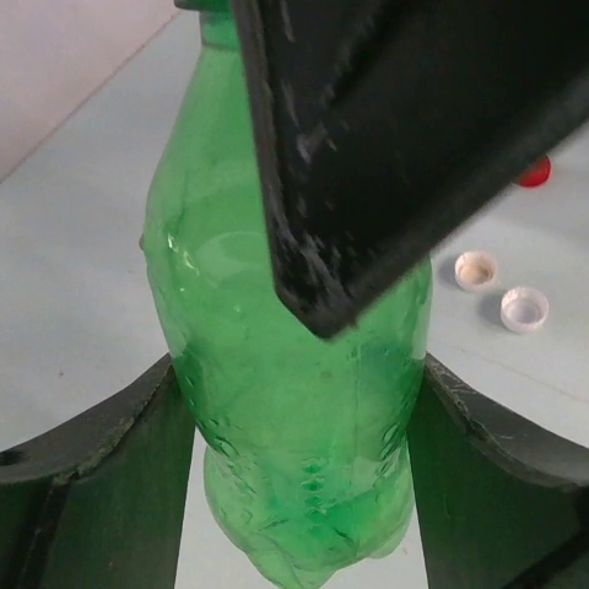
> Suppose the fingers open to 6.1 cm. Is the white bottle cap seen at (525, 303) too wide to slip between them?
No
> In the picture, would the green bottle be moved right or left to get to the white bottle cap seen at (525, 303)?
right
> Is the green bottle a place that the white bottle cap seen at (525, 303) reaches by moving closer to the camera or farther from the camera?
closer
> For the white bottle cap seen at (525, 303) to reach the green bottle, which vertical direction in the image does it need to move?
down
